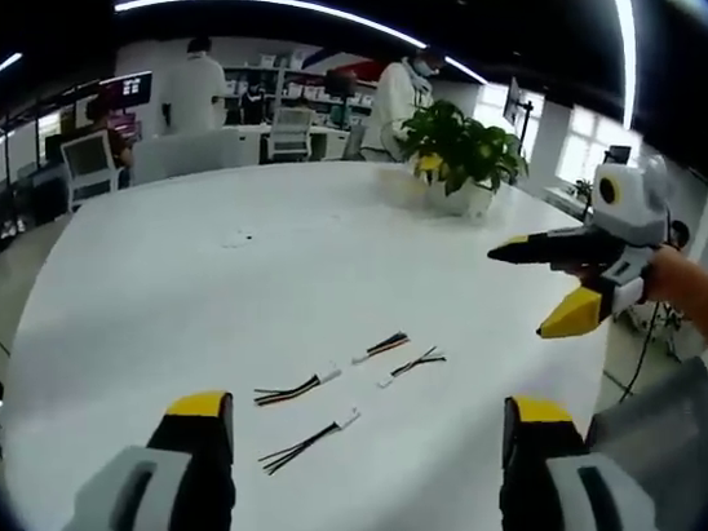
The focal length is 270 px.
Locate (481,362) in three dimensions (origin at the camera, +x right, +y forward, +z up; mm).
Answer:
(156, 296, -120)

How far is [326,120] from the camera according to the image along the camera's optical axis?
399.6 cm

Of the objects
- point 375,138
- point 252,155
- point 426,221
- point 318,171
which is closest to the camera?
point 426,221

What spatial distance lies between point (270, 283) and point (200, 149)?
0.78 meters

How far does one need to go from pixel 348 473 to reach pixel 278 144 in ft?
11.11

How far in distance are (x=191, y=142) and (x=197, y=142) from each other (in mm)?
21

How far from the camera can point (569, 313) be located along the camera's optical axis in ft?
0.43

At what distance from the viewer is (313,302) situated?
1.173ft

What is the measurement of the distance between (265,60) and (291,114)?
2159 mm

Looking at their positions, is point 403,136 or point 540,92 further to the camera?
point 540,92

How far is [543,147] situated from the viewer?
151.75 inches

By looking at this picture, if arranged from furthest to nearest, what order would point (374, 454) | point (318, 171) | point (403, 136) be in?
point (403, 136), point (318, 171), point (374, 454)

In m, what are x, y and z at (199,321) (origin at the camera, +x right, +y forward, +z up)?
(-0.192, 0.294, -0.067)

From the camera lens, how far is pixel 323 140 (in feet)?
10.43

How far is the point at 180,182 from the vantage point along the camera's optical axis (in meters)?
0.74

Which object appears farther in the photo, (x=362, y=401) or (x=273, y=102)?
(x=273, y=102)

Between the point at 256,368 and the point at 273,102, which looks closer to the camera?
the point at 256,368

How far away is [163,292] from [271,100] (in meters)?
4.80

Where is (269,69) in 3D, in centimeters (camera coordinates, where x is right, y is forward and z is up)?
(-154.2, 368.7, 341.7)

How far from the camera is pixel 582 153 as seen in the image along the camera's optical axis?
325.5 centimetres

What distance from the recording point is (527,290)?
0.46 meters

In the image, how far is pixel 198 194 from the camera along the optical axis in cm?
65.7

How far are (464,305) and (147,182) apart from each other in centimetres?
103.5
